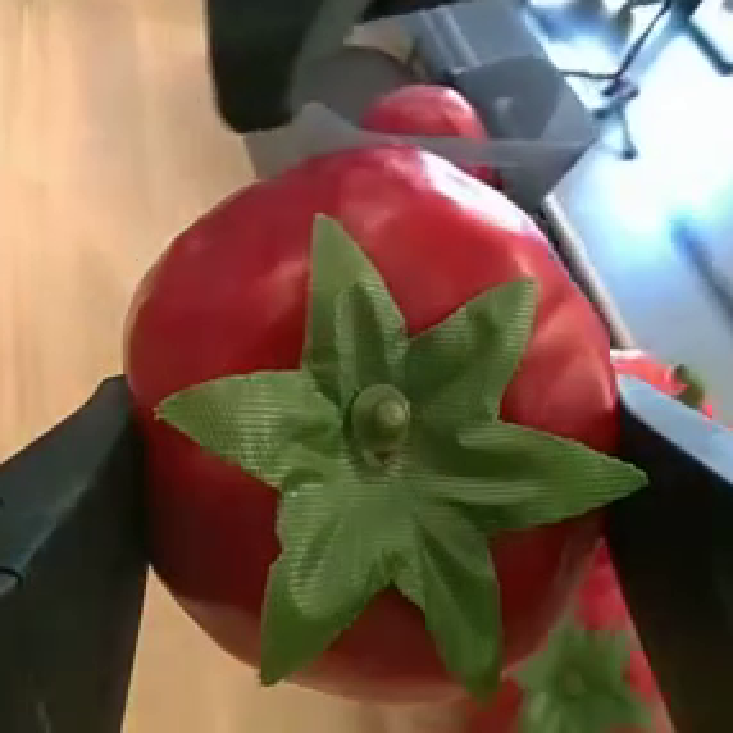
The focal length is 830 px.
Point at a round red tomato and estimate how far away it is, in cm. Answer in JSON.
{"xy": [226, 321], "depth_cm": 8.9}
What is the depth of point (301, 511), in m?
0.083
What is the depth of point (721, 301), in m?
1.960
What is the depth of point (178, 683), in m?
0.247
